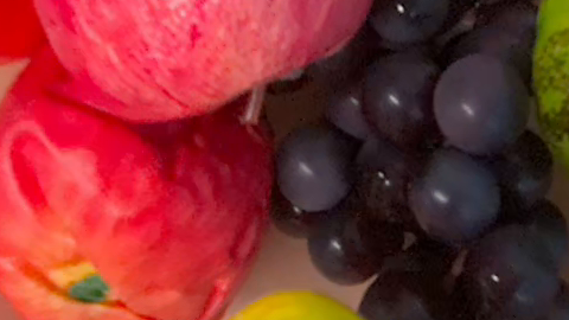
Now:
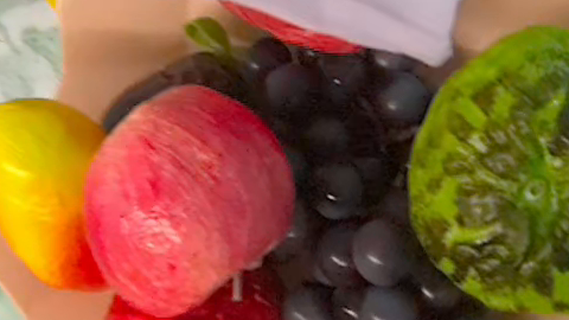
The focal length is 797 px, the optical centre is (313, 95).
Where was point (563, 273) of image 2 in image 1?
out of view
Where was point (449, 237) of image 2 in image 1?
out of view
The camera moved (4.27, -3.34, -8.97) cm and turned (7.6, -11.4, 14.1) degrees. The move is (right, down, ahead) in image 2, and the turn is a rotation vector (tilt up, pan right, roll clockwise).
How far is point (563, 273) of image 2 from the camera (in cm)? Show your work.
In image 1: out of view, so can't triangulate
Estimated depth ≈ 20.3 cm
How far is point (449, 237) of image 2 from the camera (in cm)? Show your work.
In image 1: out of view, so can't triangulate
Estimated depth ≈ 21.2 cm
